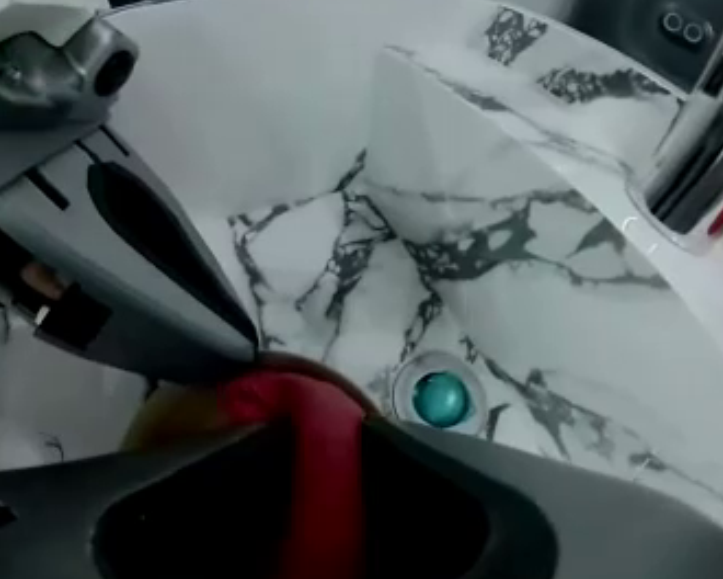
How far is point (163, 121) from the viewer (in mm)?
180

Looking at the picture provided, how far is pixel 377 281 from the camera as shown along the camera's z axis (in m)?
0.25

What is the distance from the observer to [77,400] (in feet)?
0.53

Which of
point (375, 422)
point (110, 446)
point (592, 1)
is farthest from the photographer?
point (592, 1)

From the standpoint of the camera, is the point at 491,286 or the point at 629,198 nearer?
the point at 629,198

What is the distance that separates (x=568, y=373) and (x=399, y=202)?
0.17 m

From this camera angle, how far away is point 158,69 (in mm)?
151

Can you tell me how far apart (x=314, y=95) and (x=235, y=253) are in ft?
0.44

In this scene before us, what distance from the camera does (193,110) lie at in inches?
7.24

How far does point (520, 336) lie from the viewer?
18.2 centimetres

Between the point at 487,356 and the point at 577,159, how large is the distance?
132mm

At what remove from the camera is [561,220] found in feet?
0.44

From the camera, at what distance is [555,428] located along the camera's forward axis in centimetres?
17.3

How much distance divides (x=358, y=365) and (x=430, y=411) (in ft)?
0.17

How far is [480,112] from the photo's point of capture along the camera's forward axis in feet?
0.50

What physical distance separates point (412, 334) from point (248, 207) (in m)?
0.17

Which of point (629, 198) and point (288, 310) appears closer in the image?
point (629, 198)

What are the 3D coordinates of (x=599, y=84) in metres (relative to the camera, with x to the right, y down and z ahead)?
(0.143, -0.116, 0.153)

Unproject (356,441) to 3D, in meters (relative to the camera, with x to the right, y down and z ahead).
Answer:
(-0.001, 0.051, 0.107)

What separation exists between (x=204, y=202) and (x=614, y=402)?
29.7cm

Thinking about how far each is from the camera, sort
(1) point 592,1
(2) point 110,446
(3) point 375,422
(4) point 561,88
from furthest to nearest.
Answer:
(1) point 592,1 → (4) point 561,88 → (2) point 110,446 → (3) point 375,422

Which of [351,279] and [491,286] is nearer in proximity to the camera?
[491,286]

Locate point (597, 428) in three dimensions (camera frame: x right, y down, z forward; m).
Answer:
(0.118, 0.071, 0.146)
